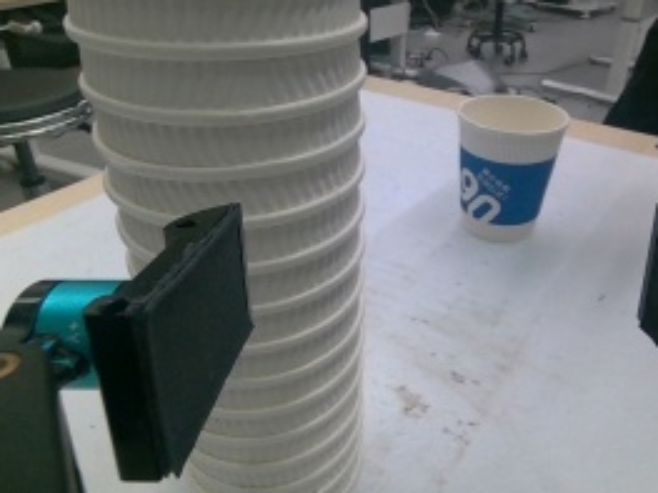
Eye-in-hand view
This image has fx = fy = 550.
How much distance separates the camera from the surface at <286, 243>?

0.154 m

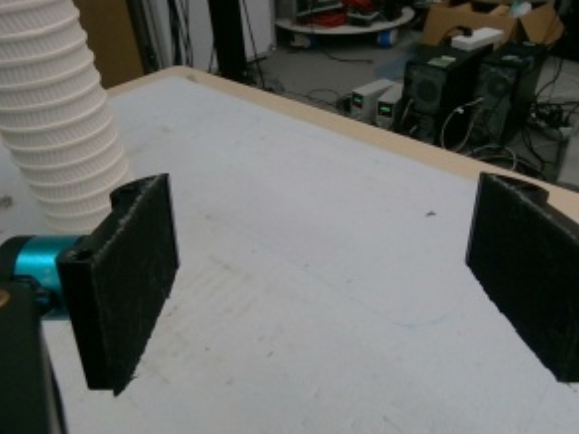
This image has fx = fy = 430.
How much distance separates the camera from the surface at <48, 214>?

0.333 m

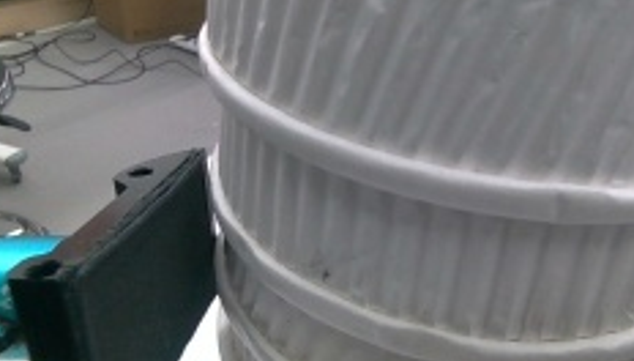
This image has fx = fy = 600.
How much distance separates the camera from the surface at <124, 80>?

2.269 m

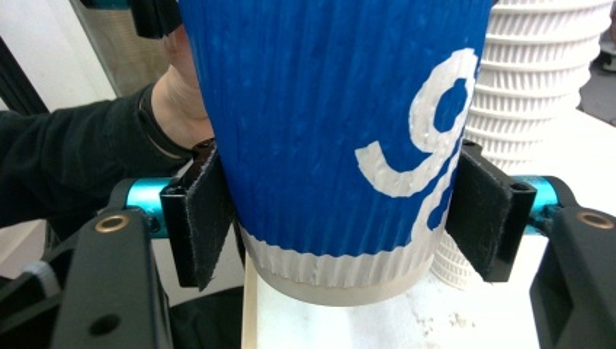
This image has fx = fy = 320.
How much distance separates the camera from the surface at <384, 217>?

0.078 m

